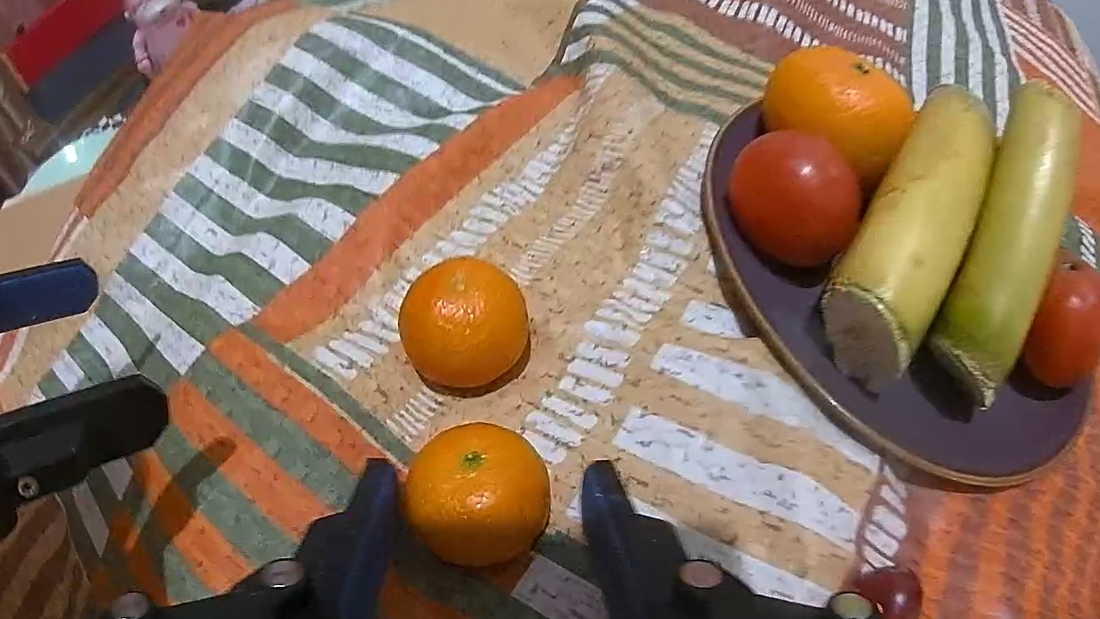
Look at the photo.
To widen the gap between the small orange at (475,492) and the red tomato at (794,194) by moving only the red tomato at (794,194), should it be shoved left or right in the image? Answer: right
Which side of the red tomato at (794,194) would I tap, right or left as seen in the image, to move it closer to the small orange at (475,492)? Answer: right
